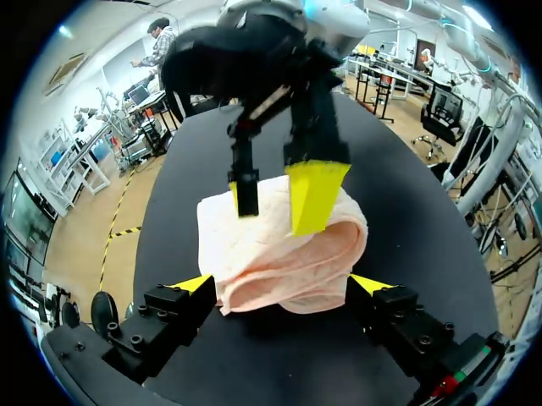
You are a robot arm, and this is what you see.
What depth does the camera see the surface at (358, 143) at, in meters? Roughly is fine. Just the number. 0.39
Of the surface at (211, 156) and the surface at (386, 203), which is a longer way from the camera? surface at (211, 156)
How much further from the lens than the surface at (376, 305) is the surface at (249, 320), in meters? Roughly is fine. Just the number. 0.13
